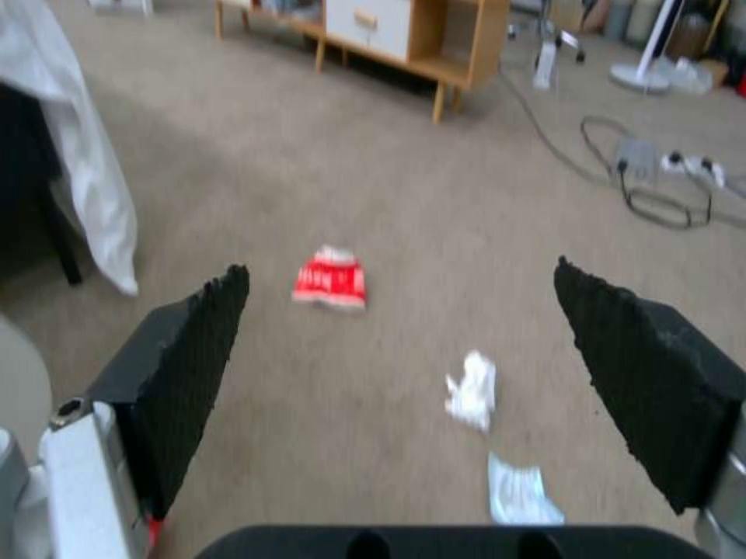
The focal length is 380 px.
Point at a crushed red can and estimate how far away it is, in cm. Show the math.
Position in the image: (332, 278)
Edge pixels: (299, 271), (364, 281)
Size in pixels = √((364 - 299)² + (281 - 271)²) = 66 px
True size ≈ 14.9 cm
Distance from the camera = focal length × true size / size in pixels = 380 × 14.9 / 66 = 85.8 cm
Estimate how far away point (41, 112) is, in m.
0.683
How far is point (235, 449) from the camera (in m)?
0.622
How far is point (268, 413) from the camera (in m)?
0.670
